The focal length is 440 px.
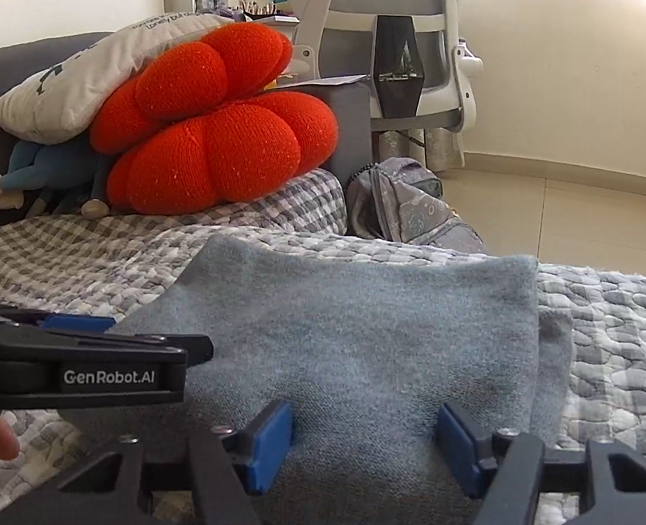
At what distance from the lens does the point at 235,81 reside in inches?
23.24

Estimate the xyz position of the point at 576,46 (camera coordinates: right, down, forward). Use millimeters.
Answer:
(1150, -1062, 1618)

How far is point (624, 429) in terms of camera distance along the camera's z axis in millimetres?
160

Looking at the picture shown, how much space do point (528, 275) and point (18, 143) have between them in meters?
0.836

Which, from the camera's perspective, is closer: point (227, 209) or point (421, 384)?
point (421, 384)

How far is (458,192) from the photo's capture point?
5.900 ft

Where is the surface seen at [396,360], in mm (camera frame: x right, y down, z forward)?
(31, 42, 181)

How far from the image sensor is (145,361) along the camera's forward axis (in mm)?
133

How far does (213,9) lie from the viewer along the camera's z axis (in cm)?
132.4

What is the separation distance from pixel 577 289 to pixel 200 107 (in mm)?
527

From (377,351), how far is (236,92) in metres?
0.543

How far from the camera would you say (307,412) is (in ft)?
0.475

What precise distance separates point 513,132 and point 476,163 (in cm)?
25.3

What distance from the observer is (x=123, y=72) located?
571 mm

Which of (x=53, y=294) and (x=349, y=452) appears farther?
(x=53, y=294)

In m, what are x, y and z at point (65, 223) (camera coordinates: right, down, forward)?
(-0.394, -0.068, 0.581)

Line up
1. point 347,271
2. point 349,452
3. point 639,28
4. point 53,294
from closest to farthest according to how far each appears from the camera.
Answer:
point 349,452, point 347,271, point 53,294, point 639,28

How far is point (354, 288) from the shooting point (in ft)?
0.795

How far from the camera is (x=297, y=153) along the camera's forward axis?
0.557 m

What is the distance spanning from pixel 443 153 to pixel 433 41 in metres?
1.008

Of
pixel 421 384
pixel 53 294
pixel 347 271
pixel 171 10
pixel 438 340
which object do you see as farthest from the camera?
pixel 171 10

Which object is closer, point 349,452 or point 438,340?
point 349,452

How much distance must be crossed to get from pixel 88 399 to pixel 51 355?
18 millimetres
